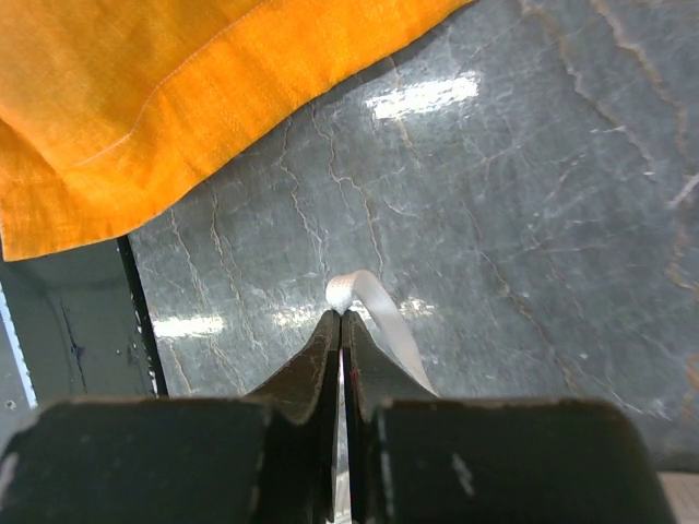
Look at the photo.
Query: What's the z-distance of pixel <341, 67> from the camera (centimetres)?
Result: 19.4
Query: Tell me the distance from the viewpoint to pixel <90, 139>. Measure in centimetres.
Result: 19.2
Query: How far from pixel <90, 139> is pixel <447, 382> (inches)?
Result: 8.3
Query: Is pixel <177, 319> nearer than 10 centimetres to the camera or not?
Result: no
